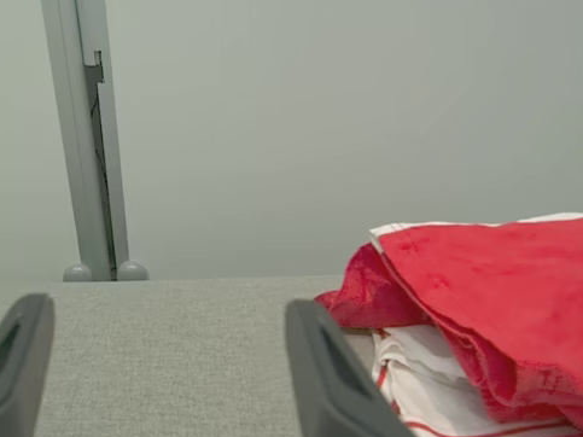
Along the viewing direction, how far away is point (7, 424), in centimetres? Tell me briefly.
From where the picture was taken, point (7, 424) is about 7.3 centimetres away.

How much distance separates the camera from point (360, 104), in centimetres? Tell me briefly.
Point (360, 104) sits 70.2 centimetres from the camera.

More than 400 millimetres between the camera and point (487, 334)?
No.

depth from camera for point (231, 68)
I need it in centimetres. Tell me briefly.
Point (231, 68) lies at roughly 67.3 centimetres from the camera.

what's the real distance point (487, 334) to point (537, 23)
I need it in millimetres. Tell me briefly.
The segment joining point (487, 334) and point (537, 23) has a length of 513 millimetres.

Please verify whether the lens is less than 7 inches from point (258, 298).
No.

